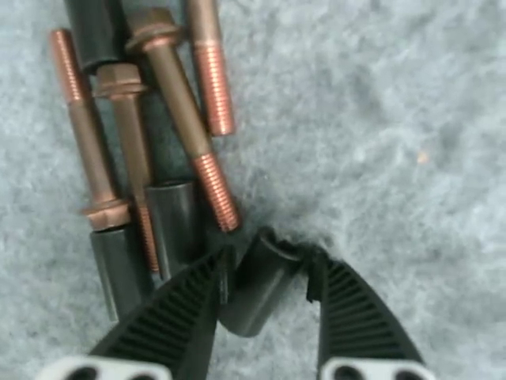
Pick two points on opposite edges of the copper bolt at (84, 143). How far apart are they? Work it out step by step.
Actual size ≈ 7.3 cm
Edge pixels: (49, 36), (112, 227)
Apparent size = √((112 − 49)² + (227 − 36)²) = 201 px
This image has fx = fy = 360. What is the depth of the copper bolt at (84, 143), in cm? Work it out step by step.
Distance from the camera = focal length × actual size ÷ apparent size = 360 × 7.3 ÷ 201 = 13.1 cm
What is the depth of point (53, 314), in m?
0.162
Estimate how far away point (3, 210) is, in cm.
15.9
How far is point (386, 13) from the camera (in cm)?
10.2
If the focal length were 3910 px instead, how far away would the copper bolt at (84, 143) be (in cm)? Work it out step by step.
Distance from the camera = focal length × actual size ÷ apparent size = 3910 × 7.3 ÷ 201 = 142.0 cm
